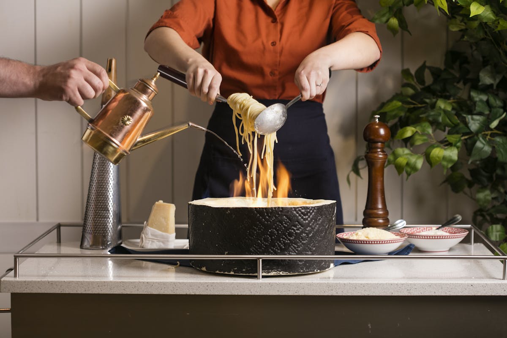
Work out whether the copper watering can or the metal cheese grater at (103, 195) is the more distant one.
[A] the metal cheese grater [B] the copper watering can
Answer:
A
How wide is the metal cheese grater at (103, 195), so I know how far to open the claw?
[A] 0.29 m [B] 0.08 m [C] 0.15 m
Answer:
B
How much does the wooden pepper mill measure along its longest side?
[A] 0.48 m [B] 0.28 m
Answer:
B
Let me know the length of the metal cheese grater at (103, 195).
[A] 0.46 m [B] 1.01 m [C] 0.10 m [D] 0.21 m
Answer:
A
Report the depth value at the wooden pepper mill.
[A] 2.09 m [B] 1.07 m
Answer:
A
If you stretched a string from the metal cheese grater at (103, 195) straight to the copper watering can at (125, 120), how long would it be?
[A] 1.26 m [B] 0.42 m [C] 0.73 m
Answer:
B
